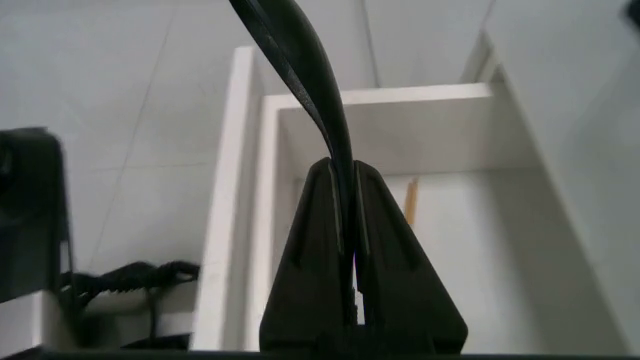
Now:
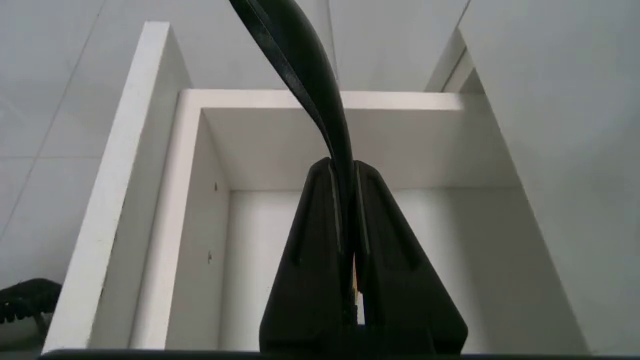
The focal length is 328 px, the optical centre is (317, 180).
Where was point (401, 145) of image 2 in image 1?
[440, 131]
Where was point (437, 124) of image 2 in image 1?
[470, 111]
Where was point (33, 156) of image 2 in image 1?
[121, 166]
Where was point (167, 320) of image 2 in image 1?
[267, 261]
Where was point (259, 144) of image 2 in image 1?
[320, 137]
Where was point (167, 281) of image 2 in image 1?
[264, 235]
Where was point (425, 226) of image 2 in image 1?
[467, 204]
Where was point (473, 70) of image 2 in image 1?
[499, 63]
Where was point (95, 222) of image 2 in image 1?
[219, 189]
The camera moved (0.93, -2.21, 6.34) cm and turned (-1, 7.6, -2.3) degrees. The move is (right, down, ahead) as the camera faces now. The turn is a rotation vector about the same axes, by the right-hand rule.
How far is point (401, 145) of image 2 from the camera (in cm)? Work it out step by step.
Match in image 1: (440, 131)
Lens distortion: small
Without the rotation = (440, 131) rotated by (1, -7.6, 2.3) degrees = (395, 131)
Parallax in y = 131 − 145 = -14 px
Pixels from centre = 131 − 180 = -49 px
Depth = (focal length × move down − pixels from centre × move ahead) ÷ parallax = (328 × (-2.21) − (-49) × 6.34) ÷ (-14) = (-724.88 − (-310.66)) ÷ (-14) = -414.22 ÷ (-14) = 29.6 cm
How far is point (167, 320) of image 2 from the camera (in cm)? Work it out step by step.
Match in image 1: (267, 261)
Lens distortion: small
Without the rotation = (267, 261) rotated by (1, -7.6, 2.3) degrees = (218, 254)
Parallax in y = 254 − 320 = -66 px
Pixels from centre = 254 − 180 = 74 px
Depth = (focal length × move down − pixels from centre × move ahead) ÷ parallax = (328 × (-2.21) − 74 × 6.34) ÷ (-66) = (-724.88 − 469.16) ÷ (-66) = -1194.04 ÷ (-66) = 18.1 cm
